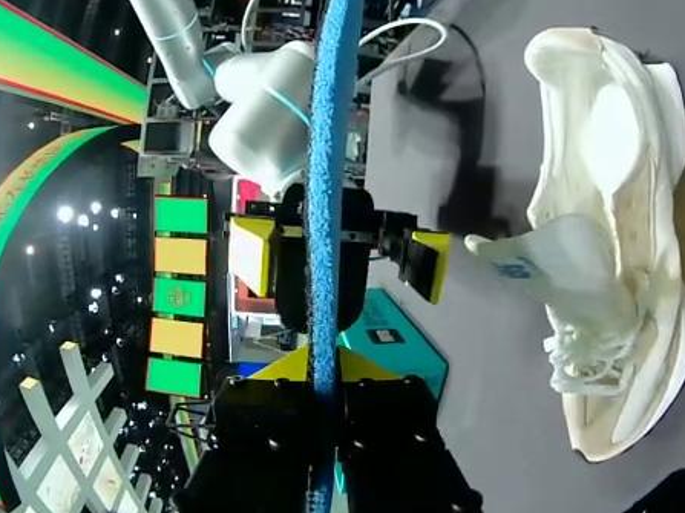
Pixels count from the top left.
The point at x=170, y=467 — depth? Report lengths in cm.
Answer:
Around 604.1 cm
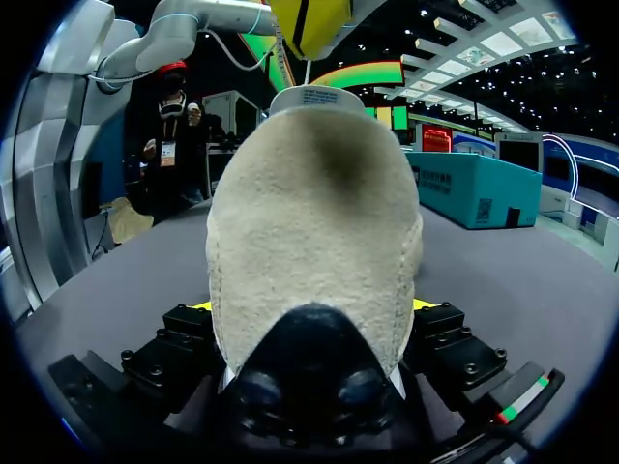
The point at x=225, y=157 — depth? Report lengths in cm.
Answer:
Around 212.0 cm
